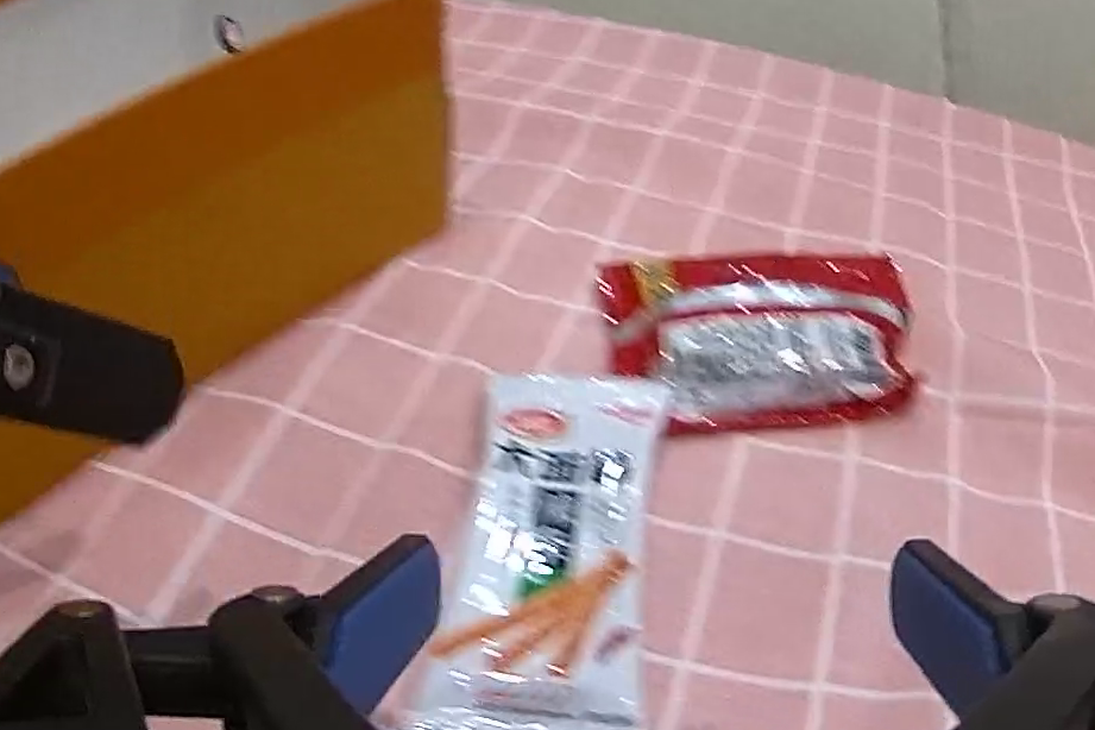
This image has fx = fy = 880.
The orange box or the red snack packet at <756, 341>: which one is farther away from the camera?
red snack packet
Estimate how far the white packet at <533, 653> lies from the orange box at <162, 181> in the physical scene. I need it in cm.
17.9
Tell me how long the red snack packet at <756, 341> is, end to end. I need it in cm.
11.3
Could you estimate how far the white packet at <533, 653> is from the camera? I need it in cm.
22.1
